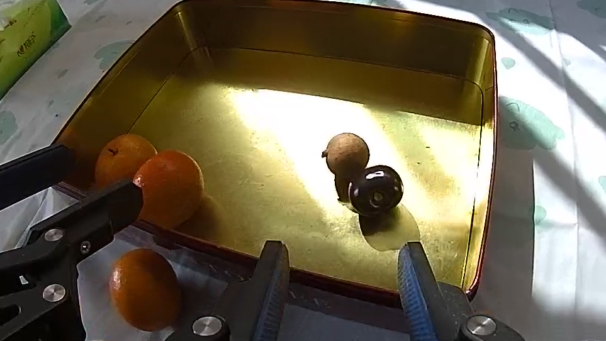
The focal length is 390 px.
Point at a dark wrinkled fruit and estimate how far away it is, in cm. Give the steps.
Location: (377, 190)
Edge pixels: (350, 203), (400, 178)
Size in pixels = √((400 − 350)² + (203 − 178)²) = 56 px
Physical size ≈ 2.8 cm
Depth = focal length × physical size ÷ size in pixels = 390 × 2.8 ÷ 56 = 19.5 cm
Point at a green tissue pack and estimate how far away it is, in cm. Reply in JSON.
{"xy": [28, 20], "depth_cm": 31.3}
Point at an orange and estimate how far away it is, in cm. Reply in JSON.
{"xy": [146, 298], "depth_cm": 15.0}
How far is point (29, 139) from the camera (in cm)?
25.9
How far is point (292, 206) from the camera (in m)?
0.208
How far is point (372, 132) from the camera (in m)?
0.237
